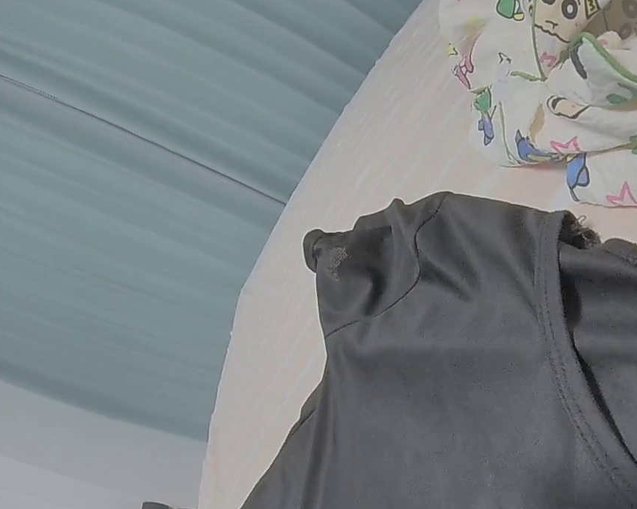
- The spot at (350, 344) or the spot at (472, 203): which one is farther away from the camera?
(1) the spot at (350, 344)
(2) the spot at (472, 203)
- 1
- I need to know which is nearer the camera, the spot at (574, 507) or the spot at (186, 130).
(1) the spot at (186, 130)
(2) the spot at (574, 507)
- 2
- Give me the range from the camera to the spot at (107, 153).
(1) 240.7 cm
(2) 157.2 cm
- 2
- Which one is closer up, the spot at (414, 391) or the spot at (251, 160)?
(1) the spot at (251, 160)
(2) the spot at (414, 391)
- 2
- How far apart, point to point, are the spot at (107, 153) and the spot at (350, 344)?
(1) 161.5 cm
(2) 36.7 cm
(3) 339.0 cm
(4) 77.0 cm
- 1
